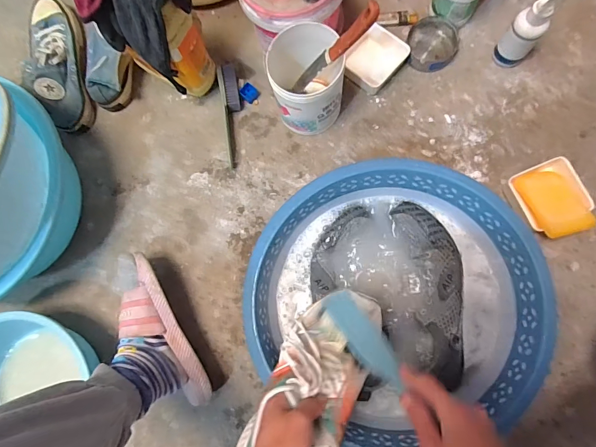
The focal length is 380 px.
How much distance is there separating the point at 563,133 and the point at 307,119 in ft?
1.301

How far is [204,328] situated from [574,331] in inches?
21.53

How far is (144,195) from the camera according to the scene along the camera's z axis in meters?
0.646

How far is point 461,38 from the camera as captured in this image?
665 millimetres

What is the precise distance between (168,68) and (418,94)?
401mm

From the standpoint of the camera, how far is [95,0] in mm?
471

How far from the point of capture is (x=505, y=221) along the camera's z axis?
466 mm

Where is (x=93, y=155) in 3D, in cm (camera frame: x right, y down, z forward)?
(-37.1, -12.3, 66.5)

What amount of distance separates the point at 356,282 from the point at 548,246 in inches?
11.92

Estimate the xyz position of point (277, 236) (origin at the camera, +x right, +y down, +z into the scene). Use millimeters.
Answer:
(-28, 18, 492)

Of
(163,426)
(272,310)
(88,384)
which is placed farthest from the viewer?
(163,426)

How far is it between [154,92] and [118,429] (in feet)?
1.802

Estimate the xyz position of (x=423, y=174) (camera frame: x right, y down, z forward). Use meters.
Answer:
(0.158, -0.061, 0.492)

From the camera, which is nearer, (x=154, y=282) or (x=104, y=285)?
(x=154, y=282)

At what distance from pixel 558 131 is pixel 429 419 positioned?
500mm

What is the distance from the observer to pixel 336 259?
1.763 feet

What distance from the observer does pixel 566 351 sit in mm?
555

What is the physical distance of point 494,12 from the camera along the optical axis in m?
0.668

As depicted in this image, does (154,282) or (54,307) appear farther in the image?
(54,307)

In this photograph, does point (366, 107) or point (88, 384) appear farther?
point (366, 107)

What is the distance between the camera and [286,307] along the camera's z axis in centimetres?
52.9

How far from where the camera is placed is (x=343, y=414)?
38.1 centimetres

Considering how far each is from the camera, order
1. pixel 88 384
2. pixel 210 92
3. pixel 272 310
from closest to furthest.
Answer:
pixel 88 384, pixel 272 310, pixel 210 92
